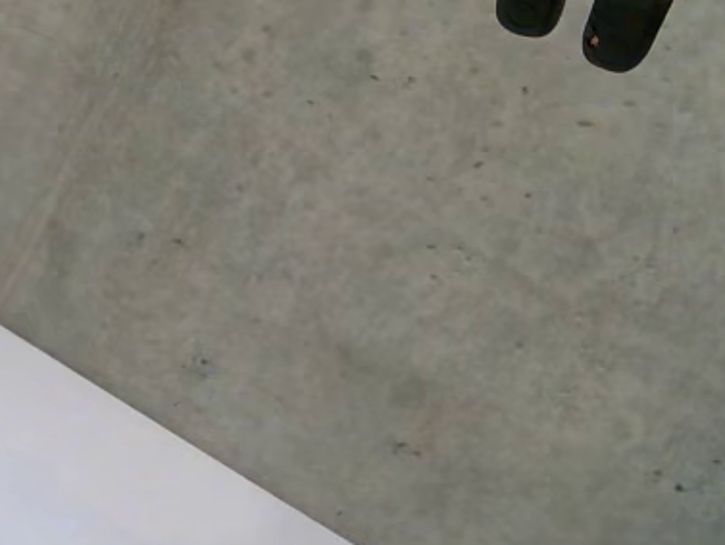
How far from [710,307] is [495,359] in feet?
0.623

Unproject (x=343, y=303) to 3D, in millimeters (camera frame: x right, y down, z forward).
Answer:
(-19, 28, 711)

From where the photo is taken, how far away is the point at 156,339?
0.730 meters

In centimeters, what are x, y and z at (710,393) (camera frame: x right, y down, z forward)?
(30.6, 10.6, 69.9)

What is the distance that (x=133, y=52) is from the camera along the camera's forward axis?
689 mm

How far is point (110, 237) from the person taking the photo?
718mm

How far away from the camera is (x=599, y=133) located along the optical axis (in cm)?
67.2

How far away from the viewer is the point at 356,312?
71.2 cm

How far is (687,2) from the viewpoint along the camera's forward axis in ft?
2.122

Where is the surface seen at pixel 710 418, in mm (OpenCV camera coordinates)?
(307, 129, 703)

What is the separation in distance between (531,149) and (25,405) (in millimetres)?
494

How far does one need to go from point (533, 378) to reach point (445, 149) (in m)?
0.223

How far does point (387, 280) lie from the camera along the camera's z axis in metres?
0.705

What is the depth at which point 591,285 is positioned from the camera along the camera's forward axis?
0.693 m

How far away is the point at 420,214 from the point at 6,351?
0.410 meters

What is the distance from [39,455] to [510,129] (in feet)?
1.574

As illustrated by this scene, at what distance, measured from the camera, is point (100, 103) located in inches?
27.51

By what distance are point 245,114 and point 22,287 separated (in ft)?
0.936
